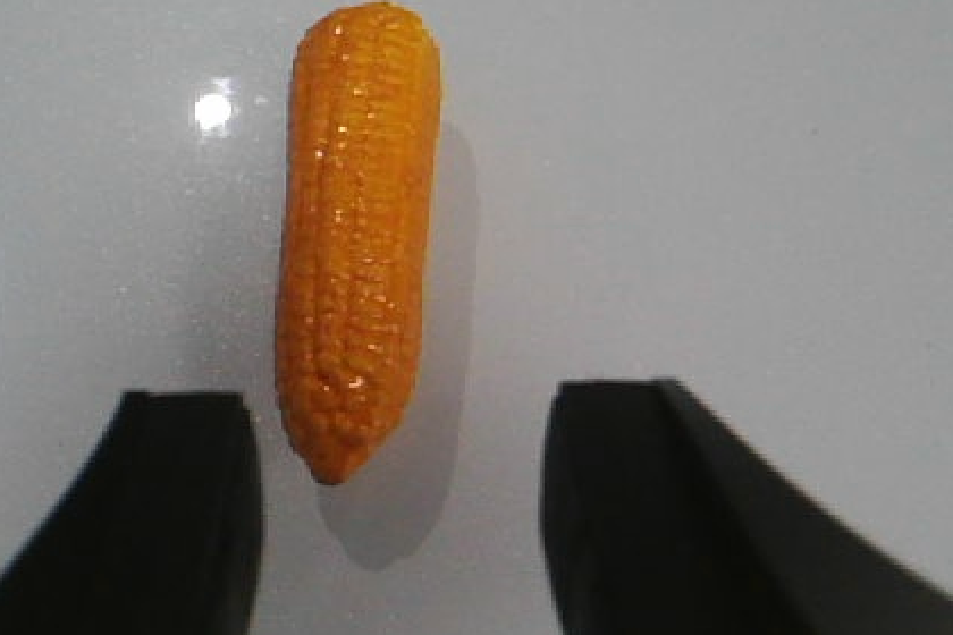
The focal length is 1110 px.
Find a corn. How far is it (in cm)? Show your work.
Position in the image: (368, 66)
Edges: (341, 478), (371, 5)
Size in the image = √((371 − 341)² + (478 − 5)²) = 474 px
True size ≈ 13.2 cm
Distance = focal length × true size ÷ size in the image = 1110 × 13.2 ÷ 474 = 30.9 cm
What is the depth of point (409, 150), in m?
0.303
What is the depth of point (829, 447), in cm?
30.3
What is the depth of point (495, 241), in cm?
33.5
